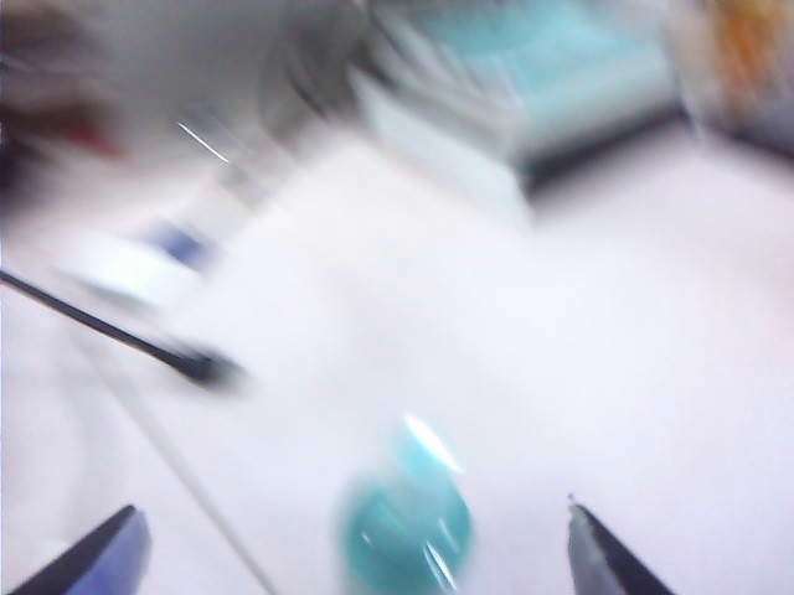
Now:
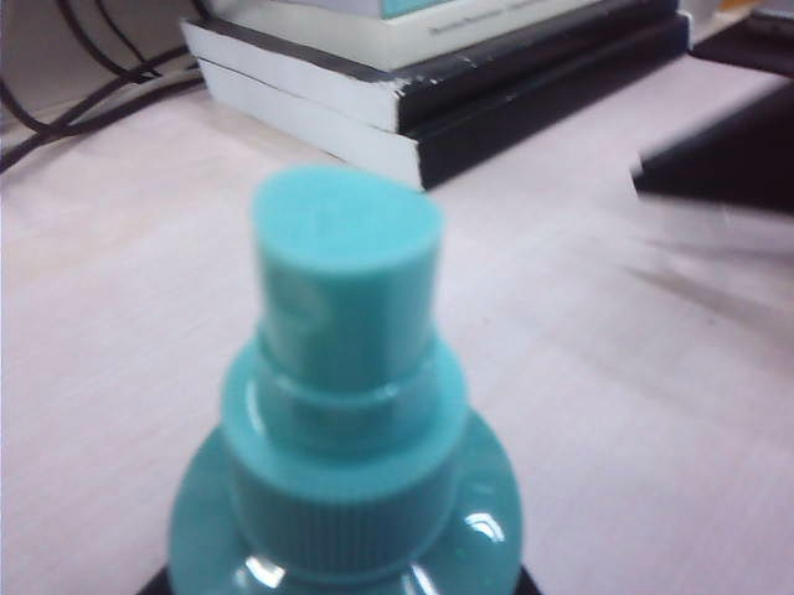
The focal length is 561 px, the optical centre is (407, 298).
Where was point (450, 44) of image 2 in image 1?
[550, 134]
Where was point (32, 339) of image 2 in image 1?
[341, 284]
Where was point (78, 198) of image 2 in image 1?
[320, 202]
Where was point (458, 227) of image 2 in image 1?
[550, 247]
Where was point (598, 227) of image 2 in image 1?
[627, 256]
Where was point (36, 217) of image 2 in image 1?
[301, 212]
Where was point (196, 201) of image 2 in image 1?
[393, 212]
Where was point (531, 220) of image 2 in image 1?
[590, 247]
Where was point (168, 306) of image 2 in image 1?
[404, 275]
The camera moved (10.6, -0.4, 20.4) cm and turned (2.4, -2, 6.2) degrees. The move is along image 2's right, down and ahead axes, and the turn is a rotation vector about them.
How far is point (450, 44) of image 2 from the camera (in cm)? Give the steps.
Same point in image 1: (550, 134)
Lens distortion: small
Without the rotation = (550, 134) rotated by (-2.4, 2, -6.2) degrees = (552, 142)
Parallax in x = 552 − 450 = 102 px
Pixels from centre = 552 − 407 = 145 px
Depth = (focal length × move right − pixels from centre × move ahead) / parallax = (561 × 10.6 − 145 × 20.4) / 102 = (5946.6 − 2958) / 102 = 2988.6 / 102 = 29.3 cm
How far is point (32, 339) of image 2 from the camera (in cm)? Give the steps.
Same point in image 1: (341, 284)
Lens distortion: small
Without the rotation = (341, 284) rotated by (-2.4, 2, -6.2) degrees = (361, 314)
Parallax in x = 361 − 32 = 329 px
Pixels from centre = 361 − 407 = -46 px
Depth = (focal length × move right − pixels from centre × move ahead) / parallax = (561 × 10.6 − (-46) × 20.4) / 329 = (5946.6 − (-938.4)) / 329 = 6885 / 329 = 20.9 cm
